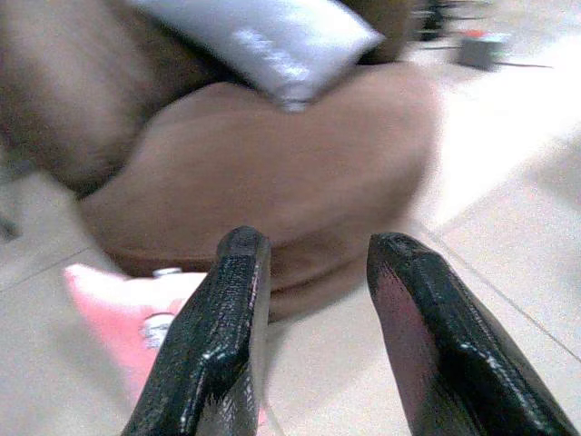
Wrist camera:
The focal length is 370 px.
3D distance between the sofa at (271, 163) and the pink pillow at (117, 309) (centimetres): 30.0
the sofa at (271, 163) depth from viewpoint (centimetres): 57.6
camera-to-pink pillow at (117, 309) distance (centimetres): 48.7
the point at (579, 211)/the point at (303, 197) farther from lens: point at (579, 211)
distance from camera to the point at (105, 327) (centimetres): 50.0
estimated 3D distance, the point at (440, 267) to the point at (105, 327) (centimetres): 53.0
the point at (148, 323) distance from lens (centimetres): 47.3
